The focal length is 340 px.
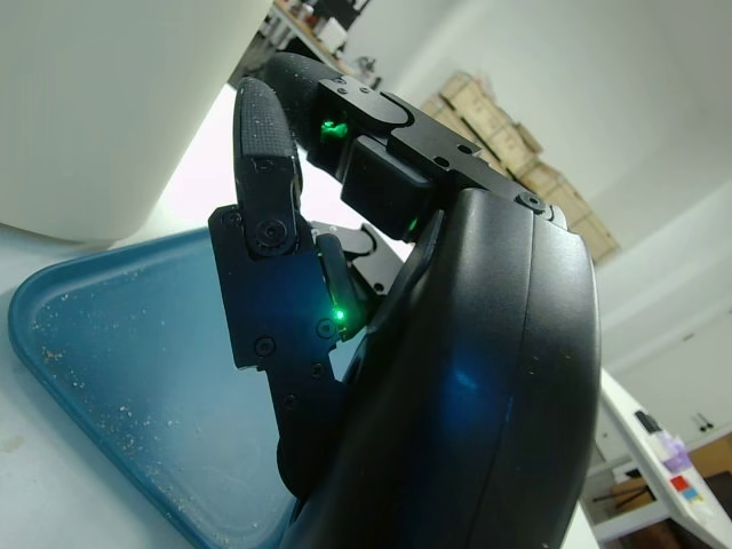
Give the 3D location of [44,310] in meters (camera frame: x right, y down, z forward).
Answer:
(-0.151, 0.020, 0.165)

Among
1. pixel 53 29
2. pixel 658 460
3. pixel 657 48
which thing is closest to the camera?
pixel 53 29

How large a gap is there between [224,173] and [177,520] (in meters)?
0.32

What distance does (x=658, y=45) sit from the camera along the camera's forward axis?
2.63m

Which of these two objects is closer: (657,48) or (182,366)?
(182,366)

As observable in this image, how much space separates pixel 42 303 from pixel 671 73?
4.04 m

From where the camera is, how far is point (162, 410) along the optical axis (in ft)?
0.57

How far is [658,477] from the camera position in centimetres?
111.6

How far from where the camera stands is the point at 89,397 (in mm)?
155

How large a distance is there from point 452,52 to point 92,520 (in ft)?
11.42

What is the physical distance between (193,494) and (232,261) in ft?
0.47

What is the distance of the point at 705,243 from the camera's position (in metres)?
2.76

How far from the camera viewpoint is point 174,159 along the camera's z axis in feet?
0.62

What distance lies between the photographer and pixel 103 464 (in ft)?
0.47

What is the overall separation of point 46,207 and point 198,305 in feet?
0.31

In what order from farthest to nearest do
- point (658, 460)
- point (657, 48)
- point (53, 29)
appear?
point (657, 48) → point (658, 460) → point (53, 29)

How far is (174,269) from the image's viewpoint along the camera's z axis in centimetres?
23.6

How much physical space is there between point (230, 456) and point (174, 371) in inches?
2.18

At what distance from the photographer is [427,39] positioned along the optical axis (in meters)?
2.88

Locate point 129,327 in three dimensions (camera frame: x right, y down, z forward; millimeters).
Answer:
(-123, 33, 189)

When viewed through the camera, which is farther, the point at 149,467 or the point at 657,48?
the point at 657,48

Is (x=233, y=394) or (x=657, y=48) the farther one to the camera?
(x=657, y=48)

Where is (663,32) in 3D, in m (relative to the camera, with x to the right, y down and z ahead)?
(2.435, -1.850, 2.583)
